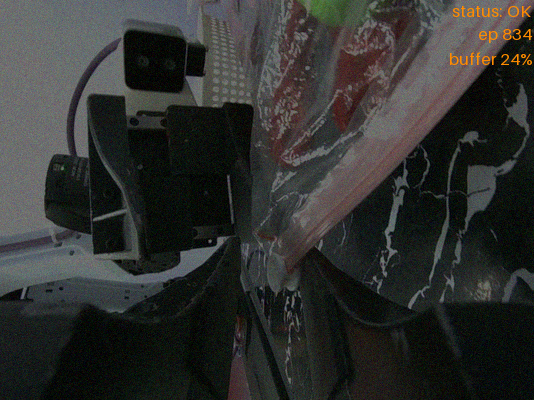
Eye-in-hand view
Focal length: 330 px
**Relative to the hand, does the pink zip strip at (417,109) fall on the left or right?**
right

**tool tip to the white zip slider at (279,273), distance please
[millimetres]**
around 16 millimetres

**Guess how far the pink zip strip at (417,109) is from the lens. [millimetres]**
around 96 millimetres

